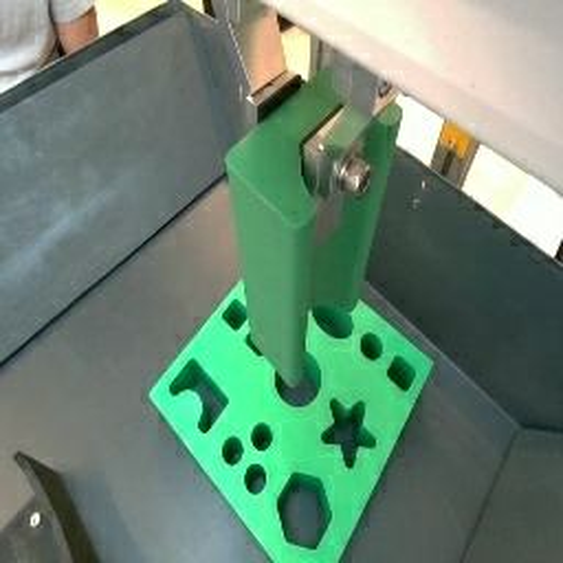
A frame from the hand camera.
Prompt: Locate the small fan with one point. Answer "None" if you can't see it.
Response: None

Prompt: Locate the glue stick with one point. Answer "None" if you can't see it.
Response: None

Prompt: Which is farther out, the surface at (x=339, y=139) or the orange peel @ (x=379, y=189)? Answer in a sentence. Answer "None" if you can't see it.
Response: None

